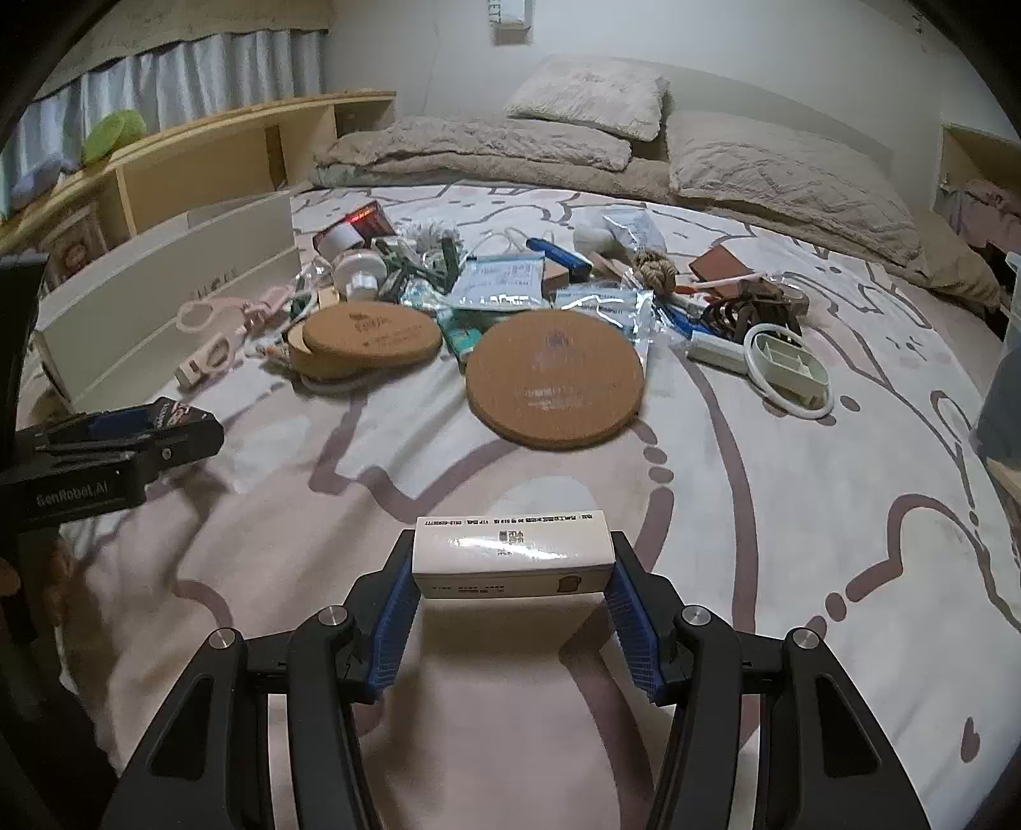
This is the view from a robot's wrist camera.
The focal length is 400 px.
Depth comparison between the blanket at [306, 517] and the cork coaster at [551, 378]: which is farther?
The cork coaster
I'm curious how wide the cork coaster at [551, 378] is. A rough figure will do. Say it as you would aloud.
Ten centimetres
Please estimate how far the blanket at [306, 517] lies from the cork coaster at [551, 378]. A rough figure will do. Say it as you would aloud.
Fourteen centimetres
